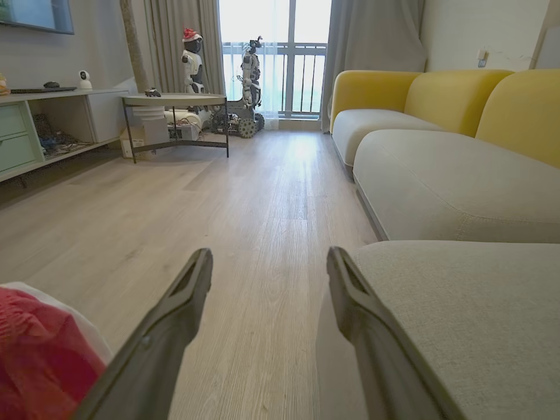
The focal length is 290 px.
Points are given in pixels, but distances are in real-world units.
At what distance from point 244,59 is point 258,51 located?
41.1 cm

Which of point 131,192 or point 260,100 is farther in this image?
point 260,100

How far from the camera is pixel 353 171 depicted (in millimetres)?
1831

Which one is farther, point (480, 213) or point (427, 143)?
point (427, 143)

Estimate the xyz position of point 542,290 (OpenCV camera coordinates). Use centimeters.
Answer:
(31.2, 9.6, 34.8)

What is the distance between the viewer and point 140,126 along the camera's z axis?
2.163 meters

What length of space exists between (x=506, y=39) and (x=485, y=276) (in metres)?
2.156

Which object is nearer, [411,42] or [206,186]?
[206,186]

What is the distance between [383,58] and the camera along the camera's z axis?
124.01 inches

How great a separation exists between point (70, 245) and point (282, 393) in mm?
1000

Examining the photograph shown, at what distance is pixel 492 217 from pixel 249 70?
3017 millimetres

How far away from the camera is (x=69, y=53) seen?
210.4cm

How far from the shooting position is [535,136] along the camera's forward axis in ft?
3.744

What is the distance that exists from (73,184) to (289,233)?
143.8 cm

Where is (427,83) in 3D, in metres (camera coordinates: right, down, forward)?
(1.095, -0.942, 2.175)

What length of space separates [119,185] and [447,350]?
1.857 m

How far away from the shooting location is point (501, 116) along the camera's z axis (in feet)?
4.469

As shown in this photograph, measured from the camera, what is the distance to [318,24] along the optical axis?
3.388 meters

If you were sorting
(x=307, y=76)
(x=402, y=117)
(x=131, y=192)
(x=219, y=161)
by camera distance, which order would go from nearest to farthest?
(x=131, y=192), (x=402, y=117), (x=219, y=161), (x=307, y=76)

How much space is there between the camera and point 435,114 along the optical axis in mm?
1968

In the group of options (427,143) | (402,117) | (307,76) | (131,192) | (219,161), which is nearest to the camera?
(427,143)

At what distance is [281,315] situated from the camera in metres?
0.804

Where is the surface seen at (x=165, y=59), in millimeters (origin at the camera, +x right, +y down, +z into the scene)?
(-1312, -1729, 3222)
